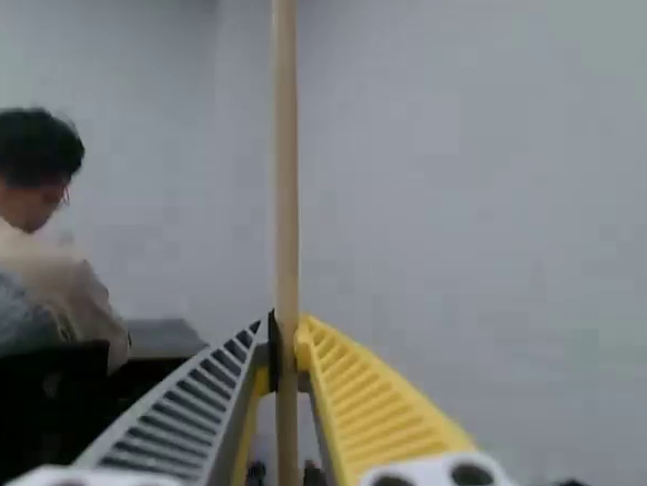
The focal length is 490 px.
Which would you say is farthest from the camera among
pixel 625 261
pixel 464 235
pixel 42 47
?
pixel 42 47

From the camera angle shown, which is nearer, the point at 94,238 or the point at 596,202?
the point at 596,202

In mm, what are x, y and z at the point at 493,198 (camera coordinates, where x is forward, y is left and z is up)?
(839, -284, 75)

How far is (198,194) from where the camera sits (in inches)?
67.17

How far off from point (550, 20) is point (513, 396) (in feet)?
1.941

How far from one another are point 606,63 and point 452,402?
0.604 metres

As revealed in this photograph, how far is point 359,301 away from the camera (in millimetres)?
1143

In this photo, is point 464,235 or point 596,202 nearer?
point 596,202

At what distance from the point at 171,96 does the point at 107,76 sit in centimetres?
20.7

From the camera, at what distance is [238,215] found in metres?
1.630

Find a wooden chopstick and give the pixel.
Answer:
[285, 144]

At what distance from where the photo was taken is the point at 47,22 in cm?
152.7

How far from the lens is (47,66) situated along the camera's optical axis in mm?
1532

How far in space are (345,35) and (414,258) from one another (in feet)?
1.919

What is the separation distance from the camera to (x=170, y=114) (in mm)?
1668

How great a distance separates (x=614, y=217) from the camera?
68.0 cm

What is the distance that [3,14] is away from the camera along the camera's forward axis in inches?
58.29

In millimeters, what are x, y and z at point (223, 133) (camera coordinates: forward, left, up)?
(1697, 346, 376)
